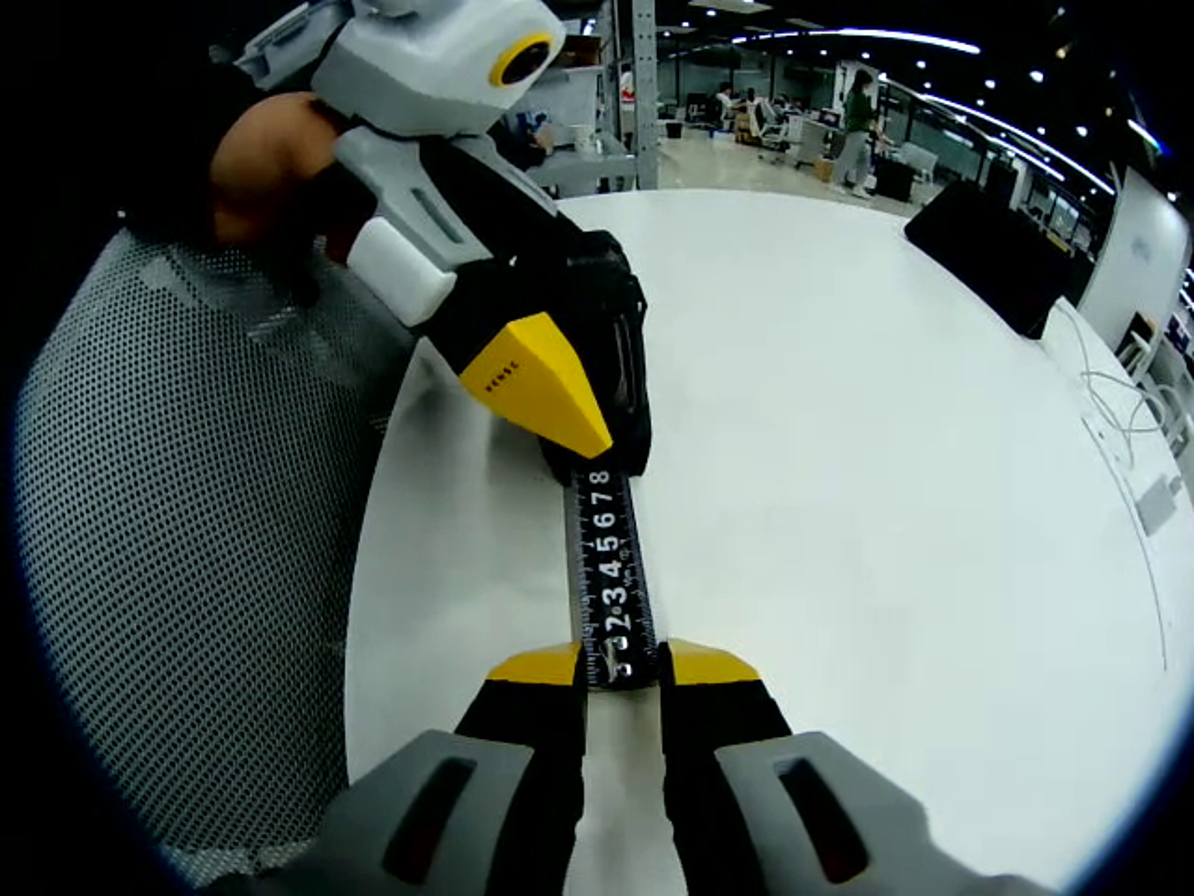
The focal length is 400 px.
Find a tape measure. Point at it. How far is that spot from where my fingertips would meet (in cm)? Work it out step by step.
Where the fingertips would meet: at (624, 640), depth ≈ 12.5 cm
Tape measure: at (610, 607), depth ≈ 12.2 cm
Ahead = object depth - fingertip depth = 12.2 - 12.5 = -0.3 cm
Right of the fingertips ≈ -0.5 cm
Down from the fingertips ≈ -1.4 cm
Total distance = √(ahead² + right² + down²) = √((-0.3)² + (-0.5)² + (-1.4)²) = 1.5 cm
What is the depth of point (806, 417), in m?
0.182
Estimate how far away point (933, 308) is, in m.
0.251
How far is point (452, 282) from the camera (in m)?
0.093
